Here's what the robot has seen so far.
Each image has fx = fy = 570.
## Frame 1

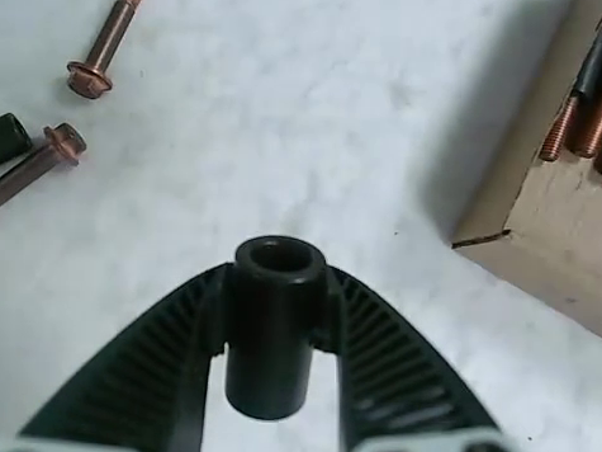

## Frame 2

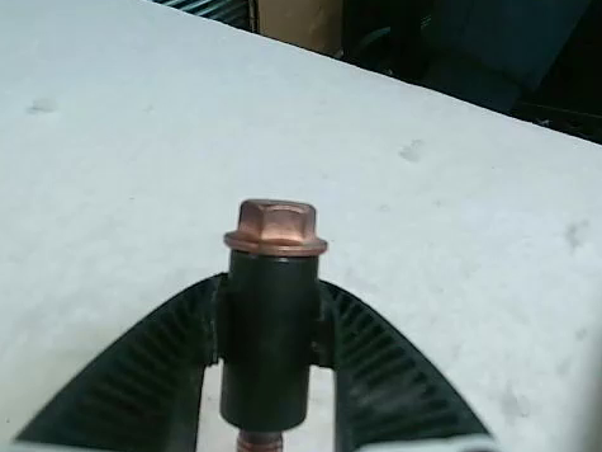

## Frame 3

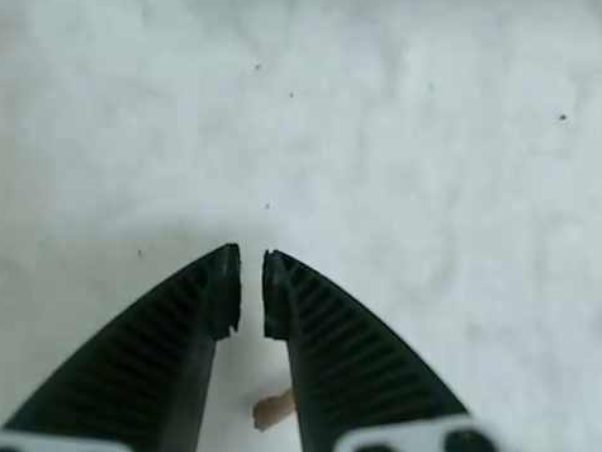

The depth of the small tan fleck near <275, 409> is fifteen centimetres.
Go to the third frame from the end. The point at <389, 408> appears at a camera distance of nine centimetres.
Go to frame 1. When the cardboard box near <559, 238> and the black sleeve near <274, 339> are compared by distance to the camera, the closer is the black sleeve.
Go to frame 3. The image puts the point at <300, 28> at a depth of sixteen centimetres.
